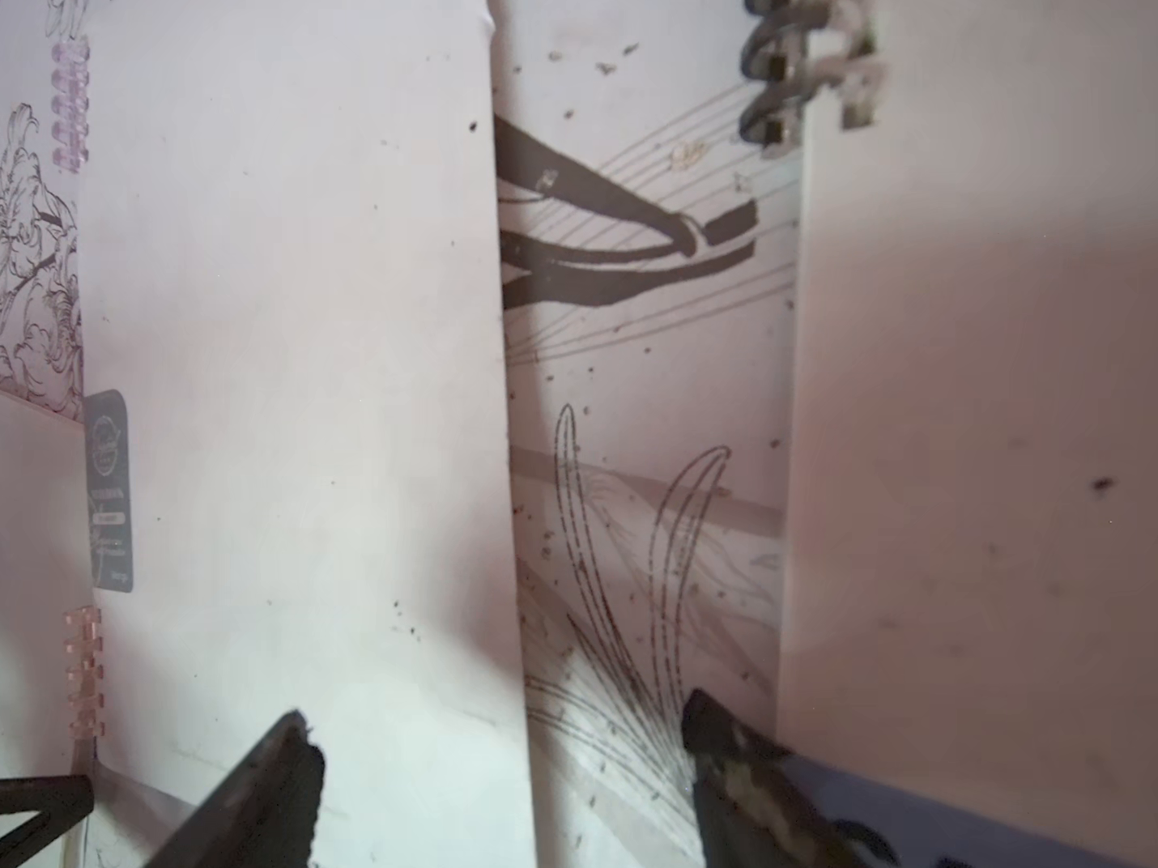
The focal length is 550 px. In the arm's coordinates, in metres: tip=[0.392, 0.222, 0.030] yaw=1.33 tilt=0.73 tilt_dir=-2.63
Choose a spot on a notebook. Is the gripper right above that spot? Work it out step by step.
Notebook: at (291, 232)
Where the gripper would land: (558, 701)
Gap right in the picture ≈ -0.072 m
Gap up in the picture ≈ 0.102 m
Picture right, in the arm's axes = (cos(yaw), sin(yaw)) = (cos(1.33), sin(1.33)) = (0.238, 0.971)
Picture up, in the arm's axes = (-sin(yaw), cos(yaw)) = (-0.971, 0.238)
Move = gap right * picture right + gap up * picture up = -0.072 * (0.238, 0.971) + 0.102 * (-0.971, 0.238) = (-0.116, -0.046) m
Target = tip + move = (0.392, 0.222) + (-0.116, -0.046) = (0.276, 0.176) m
Distance to move = sqrt((-0.116)^2 + (-0.046)^2) = 0.125 m
Lined up (within 0.02 m)? 0.125 >= 0.02, so no
